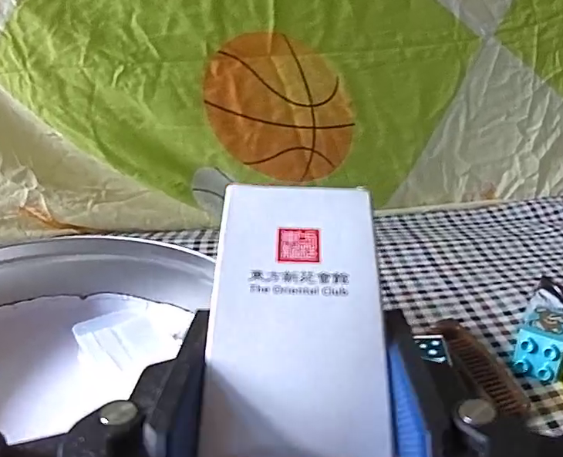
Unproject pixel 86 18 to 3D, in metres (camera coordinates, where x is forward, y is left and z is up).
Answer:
(0.397, 0.191, 0.200)

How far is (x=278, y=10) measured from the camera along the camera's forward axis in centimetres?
42.2

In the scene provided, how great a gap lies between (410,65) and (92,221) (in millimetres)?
386

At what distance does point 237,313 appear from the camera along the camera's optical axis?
106mm

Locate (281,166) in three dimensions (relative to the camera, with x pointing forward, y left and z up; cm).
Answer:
(49.0, 0.1, 6.5)

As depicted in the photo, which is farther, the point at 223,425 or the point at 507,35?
the point at 507,35

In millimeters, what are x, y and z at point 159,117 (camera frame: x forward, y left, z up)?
(448, 122, 109)

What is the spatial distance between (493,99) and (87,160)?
45.9 centimetres

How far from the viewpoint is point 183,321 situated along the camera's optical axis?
31.6cm

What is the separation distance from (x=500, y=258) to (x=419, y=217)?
12.7 cm

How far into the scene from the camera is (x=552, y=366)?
0.801ft

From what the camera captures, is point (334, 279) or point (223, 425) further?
point (334, 279)

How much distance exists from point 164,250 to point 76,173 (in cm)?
22.7

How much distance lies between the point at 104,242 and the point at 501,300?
30.7 centimetres

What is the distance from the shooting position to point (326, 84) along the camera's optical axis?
459mm

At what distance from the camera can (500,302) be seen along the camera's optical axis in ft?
1.124

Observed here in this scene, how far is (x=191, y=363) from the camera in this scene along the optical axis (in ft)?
0.318

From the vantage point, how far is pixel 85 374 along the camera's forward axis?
268mm

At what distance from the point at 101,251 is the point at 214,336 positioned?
0.830ft

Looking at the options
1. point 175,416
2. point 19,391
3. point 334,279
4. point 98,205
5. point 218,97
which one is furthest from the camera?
point 98,205

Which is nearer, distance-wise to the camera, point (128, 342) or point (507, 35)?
point (128, 342)

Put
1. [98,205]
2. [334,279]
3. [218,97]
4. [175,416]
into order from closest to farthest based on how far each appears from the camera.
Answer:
[175,416]
[334,279]
[218,97]
[98,205]

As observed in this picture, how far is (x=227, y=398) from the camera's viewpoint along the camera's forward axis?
0.095 m
